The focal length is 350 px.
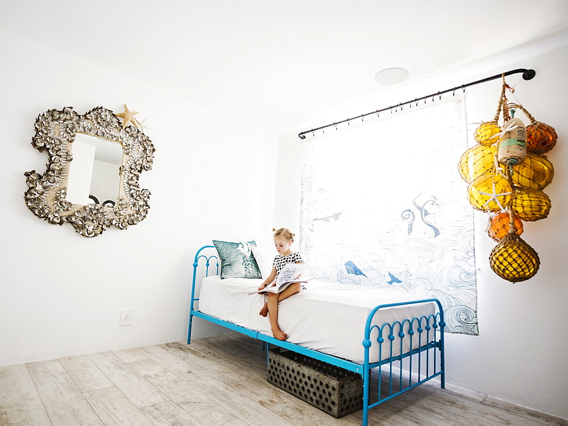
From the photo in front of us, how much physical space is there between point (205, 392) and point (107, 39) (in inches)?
103

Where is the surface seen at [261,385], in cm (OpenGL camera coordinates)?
(-16, -120, -239)

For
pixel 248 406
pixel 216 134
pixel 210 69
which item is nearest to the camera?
pixel 248 406

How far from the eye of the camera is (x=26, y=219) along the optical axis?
260 centimetres

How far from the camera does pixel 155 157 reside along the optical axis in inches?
131

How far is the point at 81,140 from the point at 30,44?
2.56 feet

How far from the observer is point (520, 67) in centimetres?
251

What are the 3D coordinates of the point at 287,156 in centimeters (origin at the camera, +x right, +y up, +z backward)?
(5, 70, -425)

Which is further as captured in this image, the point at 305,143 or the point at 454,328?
the point at 305,143

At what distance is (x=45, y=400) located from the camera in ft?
6.53

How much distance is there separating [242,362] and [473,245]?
2017mm

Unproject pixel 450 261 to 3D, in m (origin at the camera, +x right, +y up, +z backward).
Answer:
(1.24, -0.36, -2.58)

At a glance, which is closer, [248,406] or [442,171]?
[248,406]

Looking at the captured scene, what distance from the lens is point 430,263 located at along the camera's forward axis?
2.68 metres

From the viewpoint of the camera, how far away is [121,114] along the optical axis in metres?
3.08

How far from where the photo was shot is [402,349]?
2092 mm

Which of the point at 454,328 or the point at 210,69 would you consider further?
the point at 210,69

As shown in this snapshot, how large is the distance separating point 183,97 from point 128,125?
2.27 feet

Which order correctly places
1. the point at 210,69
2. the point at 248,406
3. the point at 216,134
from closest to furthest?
the point at 248,406 < the point at 210,69 < the point at 216,134

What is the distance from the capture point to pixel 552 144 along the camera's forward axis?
7.27 feet

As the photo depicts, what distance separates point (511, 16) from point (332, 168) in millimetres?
1839

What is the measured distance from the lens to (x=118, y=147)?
10.0 ft

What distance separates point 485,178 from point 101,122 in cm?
300
